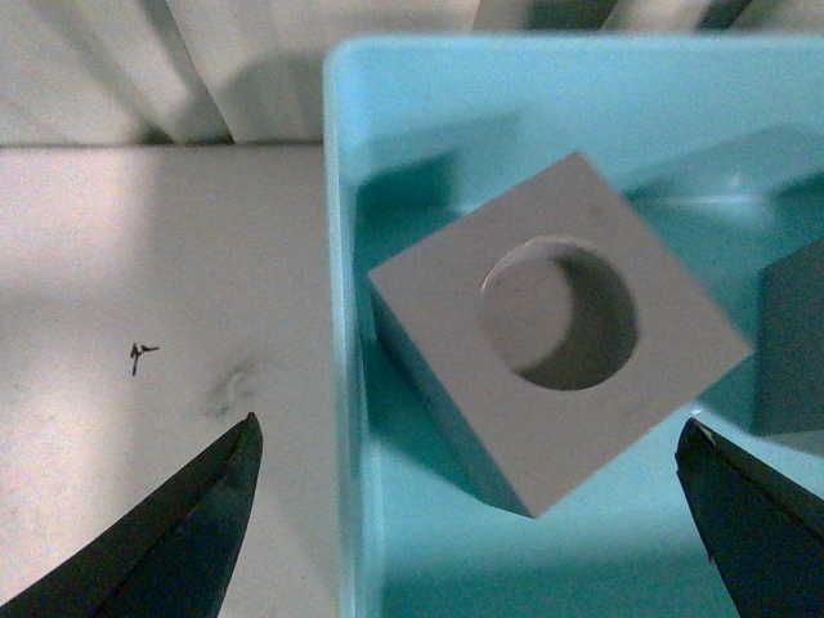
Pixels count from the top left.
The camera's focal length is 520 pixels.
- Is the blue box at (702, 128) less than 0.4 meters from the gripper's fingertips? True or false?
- True.
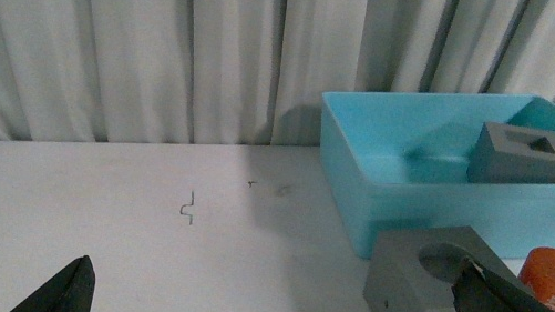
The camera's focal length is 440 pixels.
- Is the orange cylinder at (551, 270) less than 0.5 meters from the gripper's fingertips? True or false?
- True.
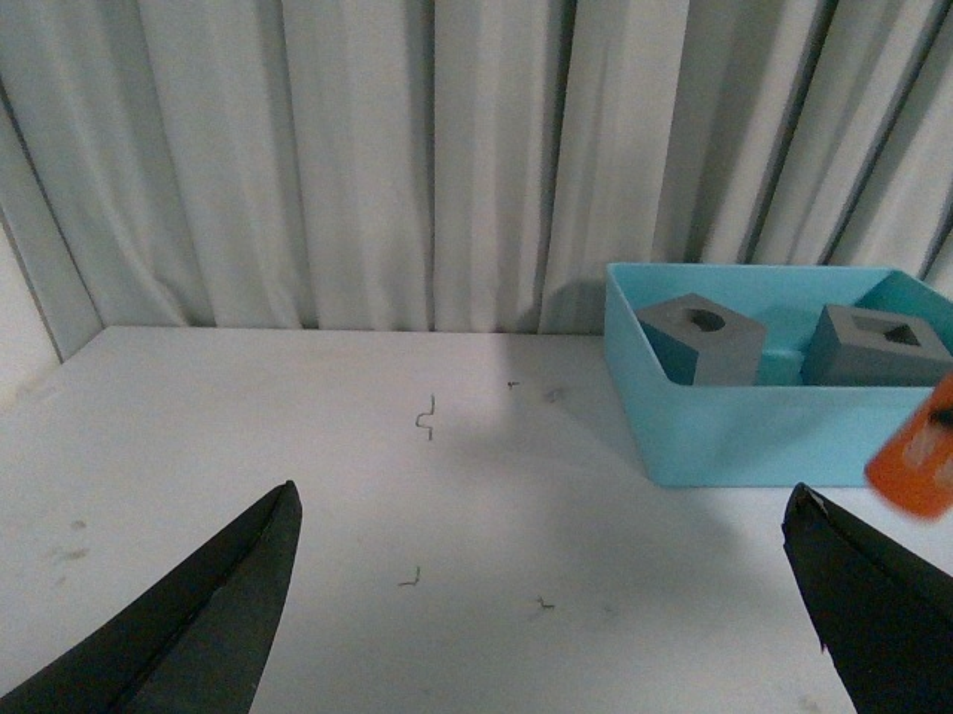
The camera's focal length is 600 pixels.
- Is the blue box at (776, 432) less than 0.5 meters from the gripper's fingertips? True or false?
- True.
